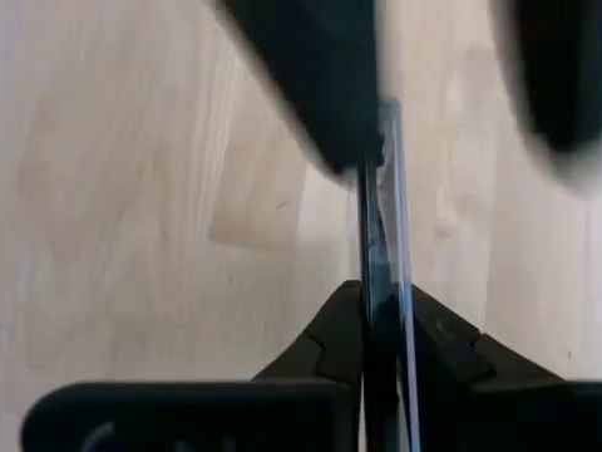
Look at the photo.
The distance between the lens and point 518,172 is 0.282 meters.
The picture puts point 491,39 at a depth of 0.292 meters.
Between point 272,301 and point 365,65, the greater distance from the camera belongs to point 272,301.
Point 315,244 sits 0.236 meters from the camera.
